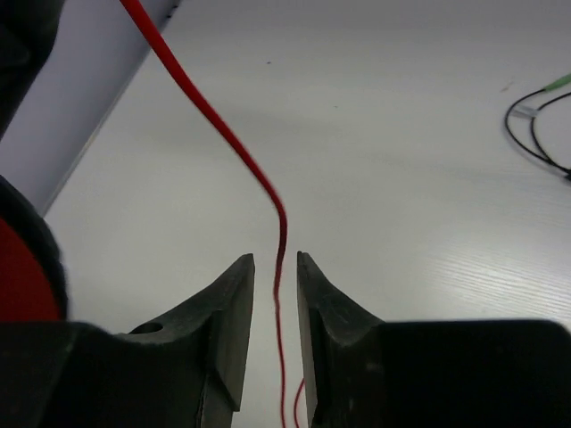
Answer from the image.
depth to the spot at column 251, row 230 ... 456 mm
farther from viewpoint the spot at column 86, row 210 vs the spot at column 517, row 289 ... The spot at column 86, row 210
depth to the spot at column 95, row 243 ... 545 mm
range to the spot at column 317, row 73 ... 531 mm
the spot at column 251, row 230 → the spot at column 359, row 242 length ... 141 mm
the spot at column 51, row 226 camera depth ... 600 mm
